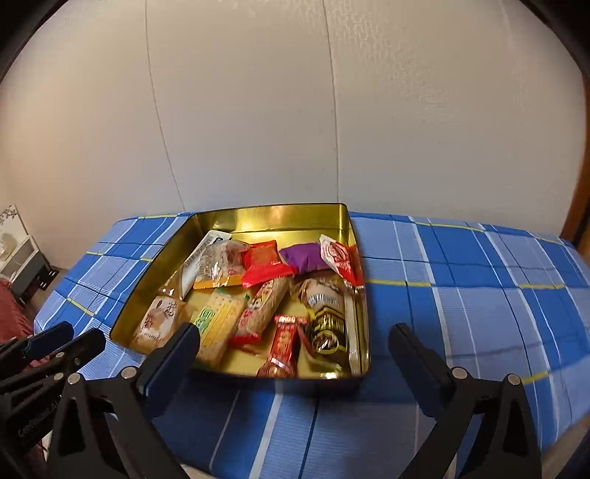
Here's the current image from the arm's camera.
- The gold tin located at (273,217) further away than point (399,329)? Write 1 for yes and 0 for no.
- 1
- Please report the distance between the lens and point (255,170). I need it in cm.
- 44 centimeters.
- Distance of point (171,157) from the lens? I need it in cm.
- 45 centimeters.
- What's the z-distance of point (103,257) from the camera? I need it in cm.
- 41 centimeters.
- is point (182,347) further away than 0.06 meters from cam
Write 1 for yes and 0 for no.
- 1
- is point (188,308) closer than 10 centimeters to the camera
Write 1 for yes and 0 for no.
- 0
